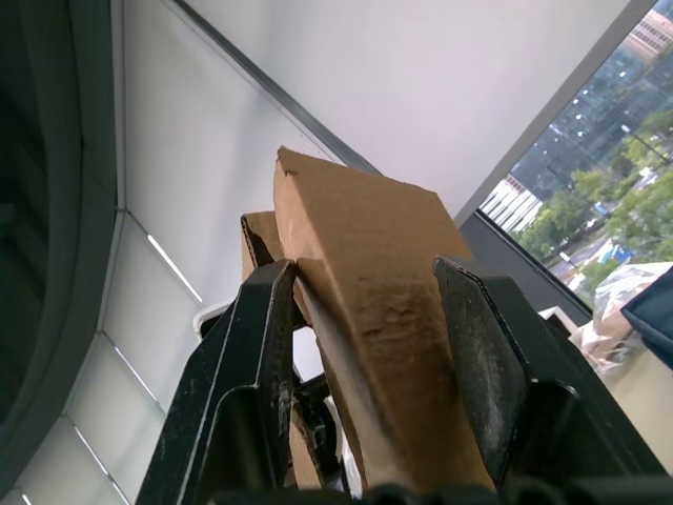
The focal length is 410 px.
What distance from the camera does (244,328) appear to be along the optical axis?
7.0 cm

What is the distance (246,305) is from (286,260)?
0.97 inches

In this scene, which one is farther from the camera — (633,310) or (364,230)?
(633,310)

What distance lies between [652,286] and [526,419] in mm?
560

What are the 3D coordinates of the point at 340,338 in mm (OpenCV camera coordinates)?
(1, 19, 90)

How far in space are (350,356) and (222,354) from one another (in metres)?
0.030

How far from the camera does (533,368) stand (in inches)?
2.38

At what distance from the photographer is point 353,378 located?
0.086m

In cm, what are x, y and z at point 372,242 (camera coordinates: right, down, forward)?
(0.9, -0.2, 10.6)

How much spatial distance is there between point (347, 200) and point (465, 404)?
0.190 ft

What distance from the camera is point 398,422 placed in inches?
3.06

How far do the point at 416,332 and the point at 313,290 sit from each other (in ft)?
0.085

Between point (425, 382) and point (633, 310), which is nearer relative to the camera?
point (425, 382)

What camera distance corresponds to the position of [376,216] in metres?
0.114

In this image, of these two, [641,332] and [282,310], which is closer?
[282,310]

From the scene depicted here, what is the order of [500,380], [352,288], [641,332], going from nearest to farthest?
1. [500,380]
2. [352,288]
3. [641,332]

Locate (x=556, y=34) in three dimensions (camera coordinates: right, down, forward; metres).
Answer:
(0.371, -0.365, 0.693)

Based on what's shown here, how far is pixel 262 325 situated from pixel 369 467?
0.126 ft

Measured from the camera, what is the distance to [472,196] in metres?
1.003

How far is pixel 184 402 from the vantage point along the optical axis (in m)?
0.060

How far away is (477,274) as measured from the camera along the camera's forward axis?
80 millimetres

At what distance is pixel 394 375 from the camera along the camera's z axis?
0.275 feet

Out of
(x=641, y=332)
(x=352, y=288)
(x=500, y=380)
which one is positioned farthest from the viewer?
(x=641, y=332)
